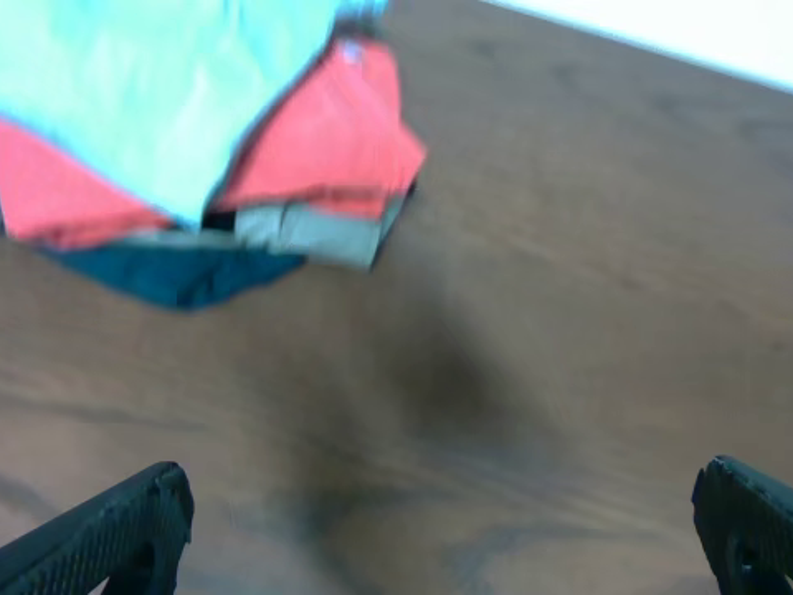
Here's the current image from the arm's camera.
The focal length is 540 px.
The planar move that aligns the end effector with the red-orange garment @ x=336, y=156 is 6.2 cm to the left and 1.0 cm up.
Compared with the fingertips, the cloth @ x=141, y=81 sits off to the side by 14.6 cm to the left.
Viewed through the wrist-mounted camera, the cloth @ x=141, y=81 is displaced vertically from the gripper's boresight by 5.3 cm up.
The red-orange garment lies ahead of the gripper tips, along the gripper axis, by 23.9 cm.
